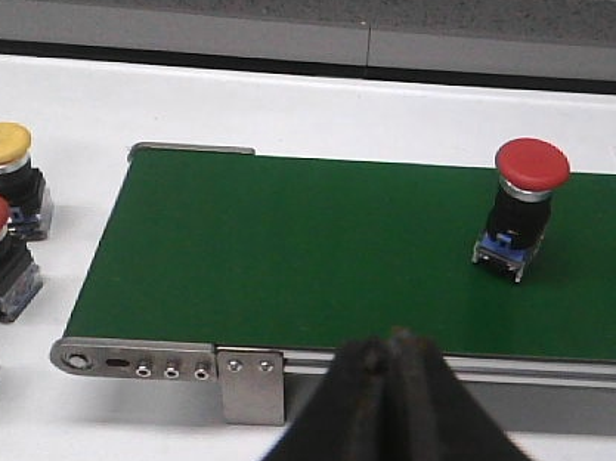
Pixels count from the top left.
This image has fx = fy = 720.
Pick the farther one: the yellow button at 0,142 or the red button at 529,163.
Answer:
The yellow button
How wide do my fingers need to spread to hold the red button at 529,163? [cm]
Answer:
3.5 cm
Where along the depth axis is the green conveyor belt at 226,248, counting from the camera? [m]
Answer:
0.410 m
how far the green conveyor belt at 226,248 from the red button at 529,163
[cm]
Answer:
17.4 cm
